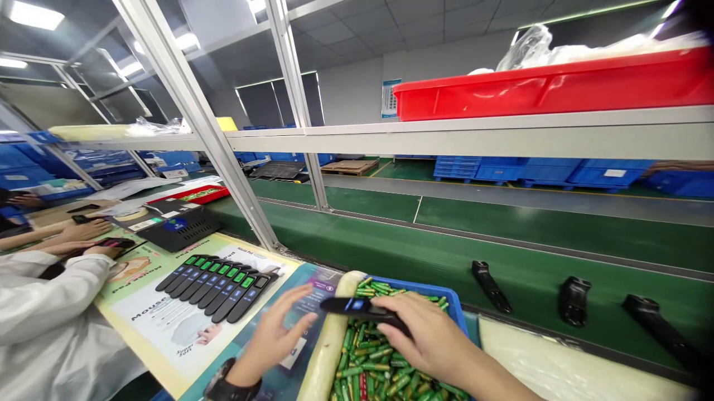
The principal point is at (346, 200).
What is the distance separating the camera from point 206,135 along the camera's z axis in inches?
14.27

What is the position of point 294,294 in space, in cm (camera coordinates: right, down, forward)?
(-9.6, 22.8, 31.8)

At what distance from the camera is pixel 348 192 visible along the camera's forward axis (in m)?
1.144

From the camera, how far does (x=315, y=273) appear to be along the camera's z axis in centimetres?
52.7

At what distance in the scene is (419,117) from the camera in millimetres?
275

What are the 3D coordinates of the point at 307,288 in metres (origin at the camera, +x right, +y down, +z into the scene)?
(-0.075, 0.226, 0.337)

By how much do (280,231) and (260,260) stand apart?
0.183 meters

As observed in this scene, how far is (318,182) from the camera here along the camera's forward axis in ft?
2.553

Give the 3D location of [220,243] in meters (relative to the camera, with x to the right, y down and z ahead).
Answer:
(-0.504, 0.228, 0.696)

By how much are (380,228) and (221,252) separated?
0.622m

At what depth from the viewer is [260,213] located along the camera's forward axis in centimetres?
53.1

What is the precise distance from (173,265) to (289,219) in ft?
1.451

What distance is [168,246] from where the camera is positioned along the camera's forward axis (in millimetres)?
642

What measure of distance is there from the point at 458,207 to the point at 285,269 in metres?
0.935

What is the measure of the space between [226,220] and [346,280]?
75.5 cm

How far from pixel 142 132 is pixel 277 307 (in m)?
1.139

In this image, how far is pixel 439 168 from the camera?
9.351 feet

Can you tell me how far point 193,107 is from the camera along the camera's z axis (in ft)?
1.087
